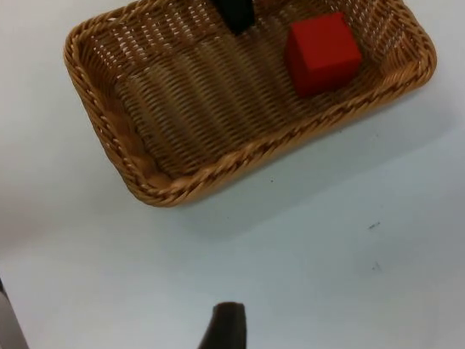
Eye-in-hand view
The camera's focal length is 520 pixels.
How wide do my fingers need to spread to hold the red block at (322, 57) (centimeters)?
Around 6.7 centimeters across.
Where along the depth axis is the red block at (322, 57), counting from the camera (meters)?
It's about 0.449 meters away.
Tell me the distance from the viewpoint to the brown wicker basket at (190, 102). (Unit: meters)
The depth is 0.498 meters.
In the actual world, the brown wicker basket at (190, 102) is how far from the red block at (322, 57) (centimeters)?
Close to 13.0 centimeters.
